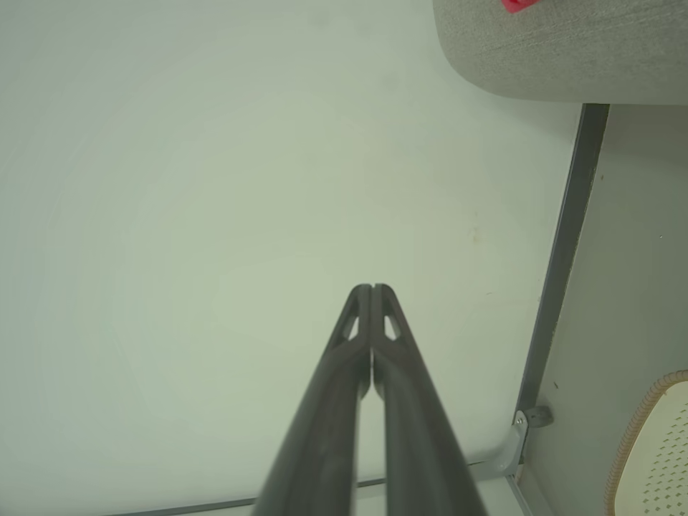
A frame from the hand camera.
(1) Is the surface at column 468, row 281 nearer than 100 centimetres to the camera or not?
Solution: yes
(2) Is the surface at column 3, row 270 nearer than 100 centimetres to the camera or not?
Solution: yes
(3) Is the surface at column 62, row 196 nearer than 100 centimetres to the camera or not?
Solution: yes
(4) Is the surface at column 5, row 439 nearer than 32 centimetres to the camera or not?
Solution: no
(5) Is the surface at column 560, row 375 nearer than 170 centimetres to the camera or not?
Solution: yes
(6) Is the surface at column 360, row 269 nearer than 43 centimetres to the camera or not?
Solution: no
